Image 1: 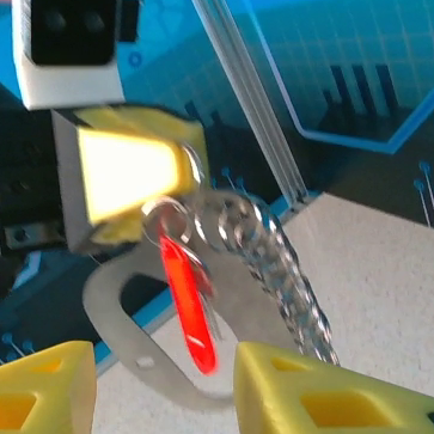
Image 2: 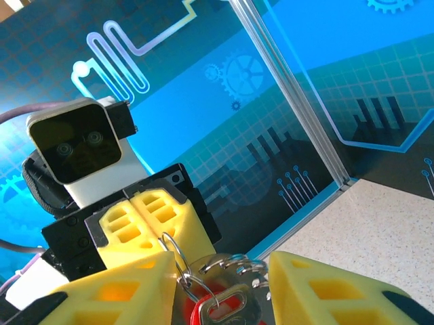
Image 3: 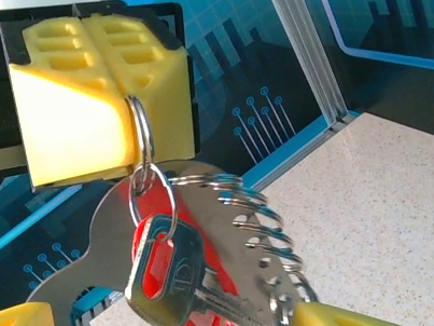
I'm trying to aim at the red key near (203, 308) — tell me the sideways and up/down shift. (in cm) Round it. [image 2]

left 1, then down 2

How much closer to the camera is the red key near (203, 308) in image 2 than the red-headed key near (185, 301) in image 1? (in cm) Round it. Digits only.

5

